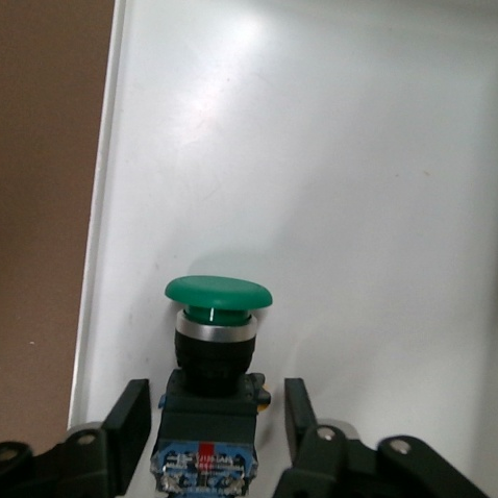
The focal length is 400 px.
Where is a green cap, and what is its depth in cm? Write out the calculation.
Pixel: (218, 301)
Edges: (166, 296), (268, 305)
Size in the image = √((268 − 166)² + (305 − 296)²) = 102 px
True size ≈ 3.5 cm
Depth = focal length × true size ÷ size in the image = 400 × 3.5 ÷ 102 = 13.7 cm
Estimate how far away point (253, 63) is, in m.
0.163
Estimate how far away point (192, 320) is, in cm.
13.6
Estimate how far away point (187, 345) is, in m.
0.137
